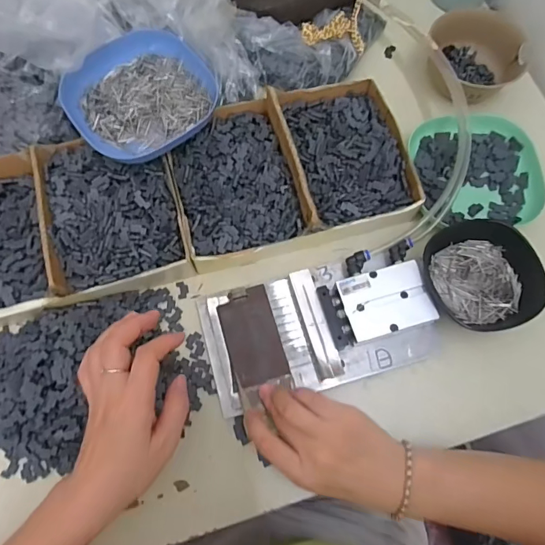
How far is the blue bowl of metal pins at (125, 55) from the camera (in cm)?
46.6
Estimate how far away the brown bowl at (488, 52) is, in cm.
51.9
